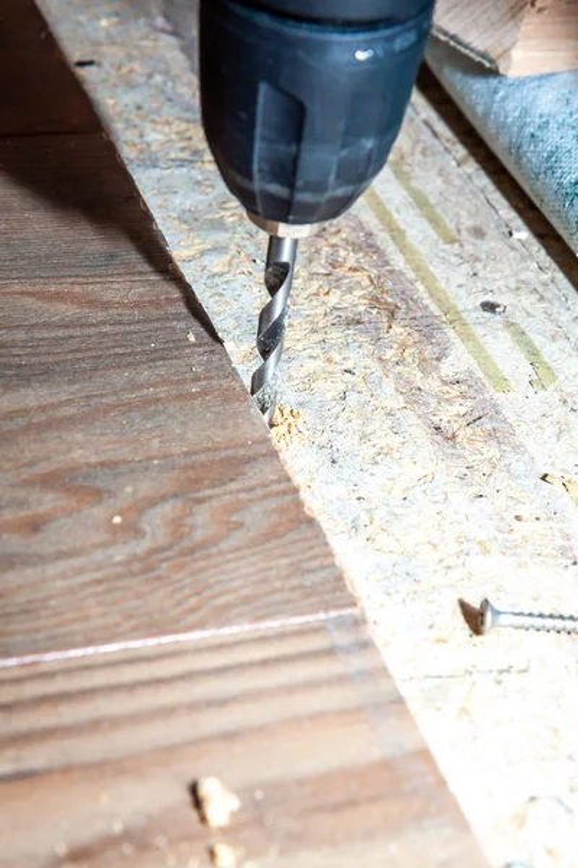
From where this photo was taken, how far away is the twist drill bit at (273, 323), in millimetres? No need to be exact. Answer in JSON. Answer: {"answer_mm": 426}
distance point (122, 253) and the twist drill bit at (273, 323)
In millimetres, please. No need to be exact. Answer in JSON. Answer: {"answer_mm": 57}
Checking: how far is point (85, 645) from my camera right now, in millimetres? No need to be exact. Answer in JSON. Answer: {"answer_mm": 342}
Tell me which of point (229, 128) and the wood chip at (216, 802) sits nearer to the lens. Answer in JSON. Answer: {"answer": "wood chip at (216, 802)"}
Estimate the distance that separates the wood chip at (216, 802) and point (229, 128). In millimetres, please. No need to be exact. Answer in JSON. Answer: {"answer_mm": 155}
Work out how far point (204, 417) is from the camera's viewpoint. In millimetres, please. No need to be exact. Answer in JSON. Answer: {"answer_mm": 400}
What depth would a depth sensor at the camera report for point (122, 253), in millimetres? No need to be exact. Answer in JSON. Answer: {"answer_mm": 454}
